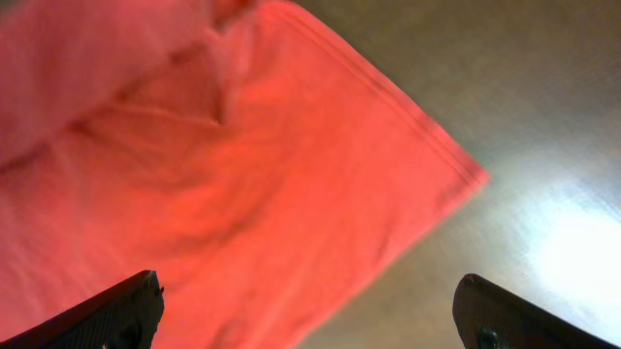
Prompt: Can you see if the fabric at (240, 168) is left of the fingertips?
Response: Yep

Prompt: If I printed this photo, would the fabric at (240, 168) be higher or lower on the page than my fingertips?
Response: Higher

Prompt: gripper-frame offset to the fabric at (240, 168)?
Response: Left: 0.058 m; down: 0.035 m; forward: 0.171 m

